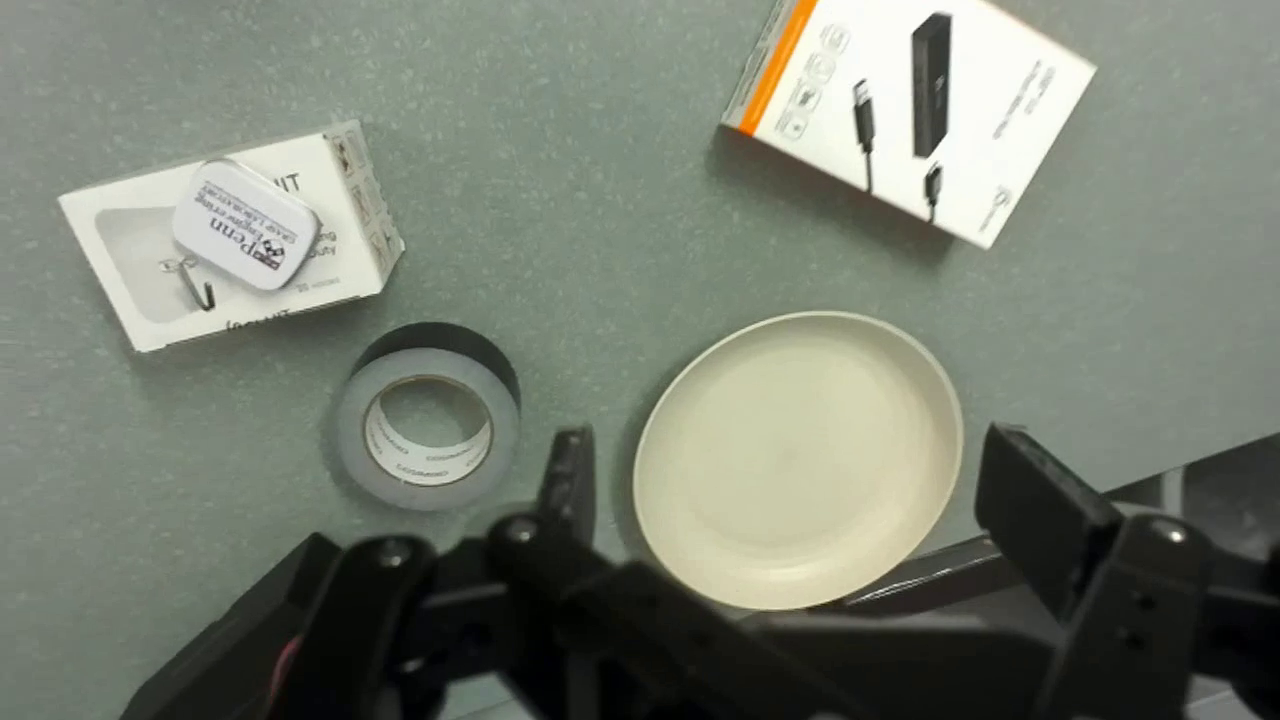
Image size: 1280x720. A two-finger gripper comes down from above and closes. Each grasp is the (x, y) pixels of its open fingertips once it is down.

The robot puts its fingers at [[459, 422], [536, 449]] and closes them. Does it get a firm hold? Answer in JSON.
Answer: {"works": true}

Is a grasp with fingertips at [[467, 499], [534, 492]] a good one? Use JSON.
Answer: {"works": false, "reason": "slips"}

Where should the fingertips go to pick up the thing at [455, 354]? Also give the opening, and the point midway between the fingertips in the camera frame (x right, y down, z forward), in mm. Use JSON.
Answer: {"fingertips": [[473, 419], [532, 430]], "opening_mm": 41, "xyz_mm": [-97, 44, 510]}

